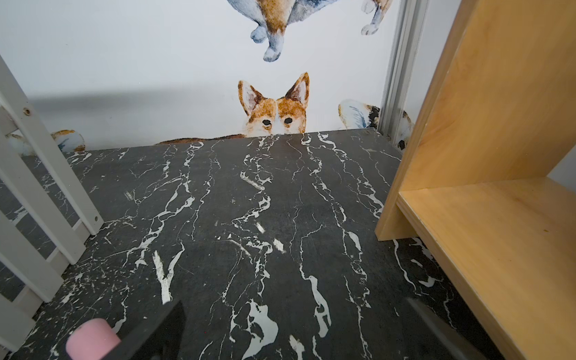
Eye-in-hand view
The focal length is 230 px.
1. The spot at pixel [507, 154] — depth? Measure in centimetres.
Around 19 centimetres.
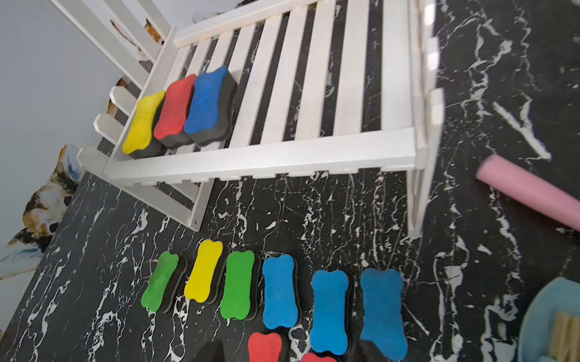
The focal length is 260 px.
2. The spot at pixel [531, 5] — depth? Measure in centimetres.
Around 35 centimetres.
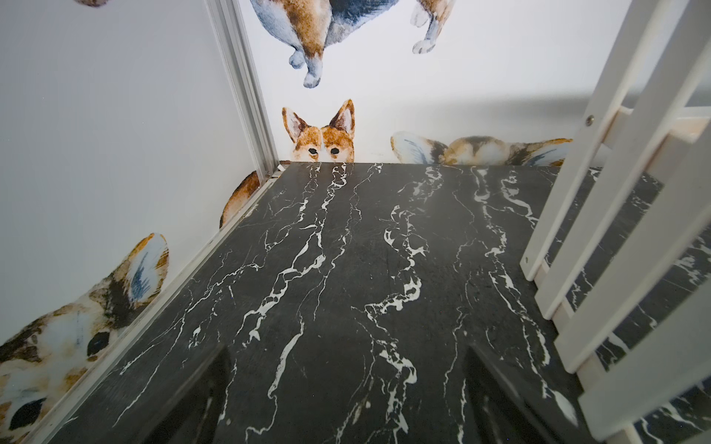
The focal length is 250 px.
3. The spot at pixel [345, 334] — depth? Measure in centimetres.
Around 22 centimetres.
